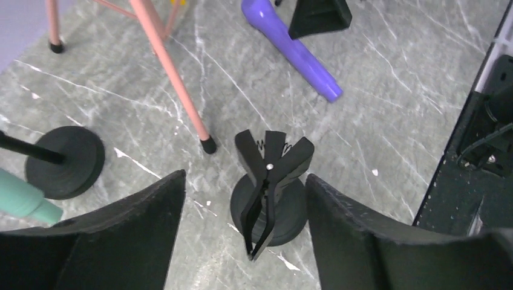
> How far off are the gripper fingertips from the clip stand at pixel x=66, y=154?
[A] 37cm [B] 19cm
A
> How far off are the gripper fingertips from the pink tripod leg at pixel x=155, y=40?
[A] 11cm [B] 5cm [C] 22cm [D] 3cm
C
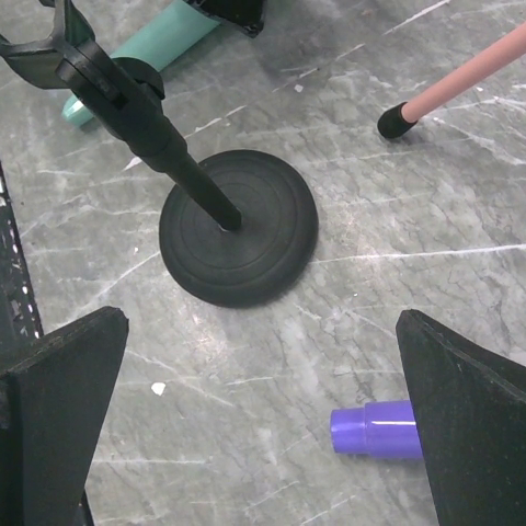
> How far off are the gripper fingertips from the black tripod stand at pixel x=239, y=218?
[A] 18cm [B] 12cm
A
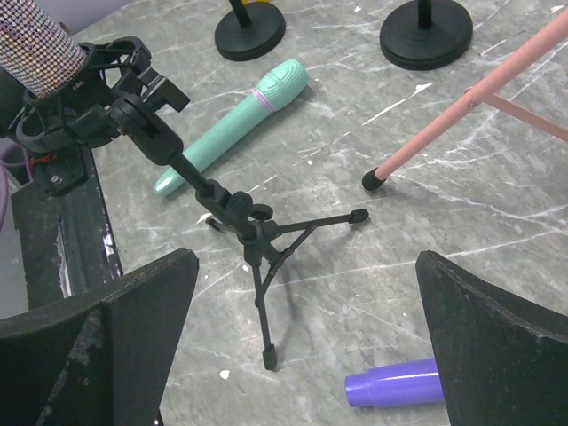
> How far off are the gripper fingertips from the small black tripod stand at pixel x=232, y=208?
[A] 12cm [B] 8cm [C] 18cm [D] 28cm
A
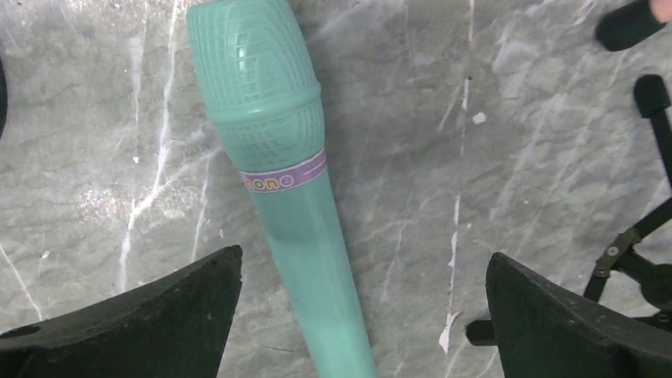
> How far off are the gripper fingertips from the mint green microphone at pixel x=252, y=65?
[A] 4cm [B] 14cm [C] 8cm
C
